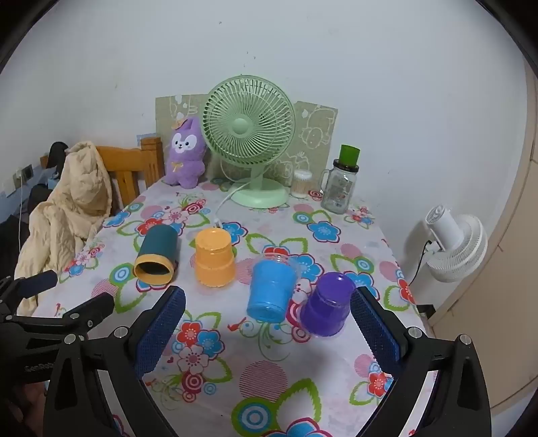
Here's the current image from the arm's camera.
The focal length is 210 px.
The green fan near 247,114 is at a depth of 14.6 inches.
In the real world, the longest dimension of the orange cup near 215,261 is about 3.5 inches.
Straight-line distance, the blue cup near 275,273 to the purple cup near 323,314: 3.3 inches.
